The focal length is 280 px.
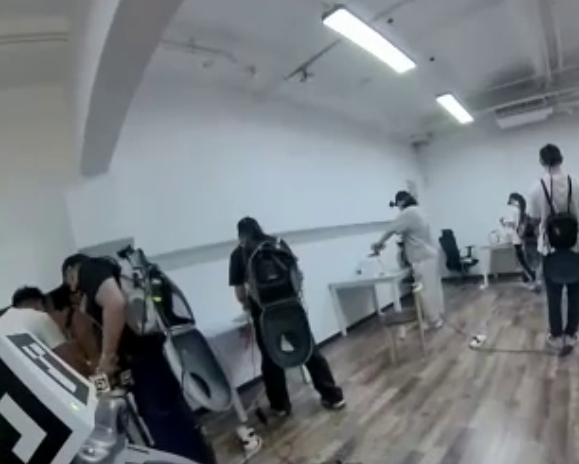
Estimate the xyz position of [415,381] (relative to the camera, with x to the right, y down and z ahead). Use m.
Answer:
(0.945, 1.100, 1.808)

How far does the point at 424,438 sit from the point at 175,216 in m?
2.438

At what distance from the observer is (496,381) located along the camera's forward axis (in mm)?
1443

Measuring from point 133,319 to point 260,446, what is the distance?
3.923ft

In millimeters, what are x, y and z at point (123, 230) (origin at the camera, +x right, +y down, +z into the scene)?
(-1254, -67, 2144)

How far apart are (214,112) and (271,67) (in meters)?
0.714

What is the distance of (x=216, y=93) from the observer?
113.66 inches

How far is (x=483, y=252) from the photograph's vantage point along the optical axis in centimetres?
456.4

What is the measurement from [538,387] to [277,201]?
2.853 m

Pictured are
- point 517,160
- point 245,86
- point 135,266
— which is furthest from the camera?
point 517,160

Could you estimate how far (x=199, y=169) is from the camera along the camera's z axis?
2643 mm

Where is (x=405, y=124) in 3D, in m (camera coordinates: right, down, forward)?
(1.897, -1.933, 4.763)

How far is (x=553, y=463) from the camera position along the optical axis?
638mm

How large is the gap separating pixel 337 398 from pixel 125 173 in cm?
235.0

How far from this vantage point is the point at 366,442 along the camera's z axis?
1281 millimetres

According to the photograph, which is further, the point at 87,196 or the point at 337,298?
the point at 337,298

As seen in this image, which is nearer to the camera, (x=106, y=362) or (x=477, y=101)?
(x=106, y=362)

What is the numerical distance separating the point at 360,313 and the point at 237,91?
306.8 cm

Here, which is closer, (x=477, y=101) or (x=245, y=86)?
(x=245, y=86)

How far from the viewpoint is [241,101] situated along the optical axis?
3.061 metres

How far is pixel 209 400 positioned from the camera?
1.119 m

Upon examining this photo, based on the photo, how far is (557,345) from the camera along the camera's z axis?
159.1 centimetres

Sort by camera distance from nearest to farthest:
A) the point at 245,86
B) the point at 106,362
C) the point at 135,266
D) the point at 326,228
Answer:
the point at 106,362 → the point at 135,266 → the point at 245,86 → the point at 326,228
